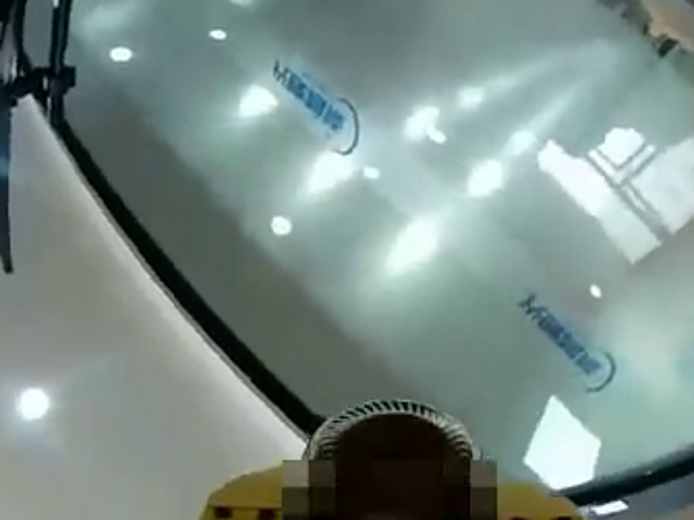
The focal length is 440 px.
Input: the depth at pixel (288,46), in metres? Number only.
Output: 0.79
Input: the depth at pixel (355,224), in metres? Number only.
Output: 0.91
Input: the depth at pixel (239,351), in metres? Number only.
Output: 1.53
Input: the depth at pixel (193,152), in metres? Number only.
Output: 1.15
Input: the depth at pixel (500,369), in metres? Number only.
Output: 0.85
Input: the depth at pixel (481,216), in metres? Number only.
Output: 0.72
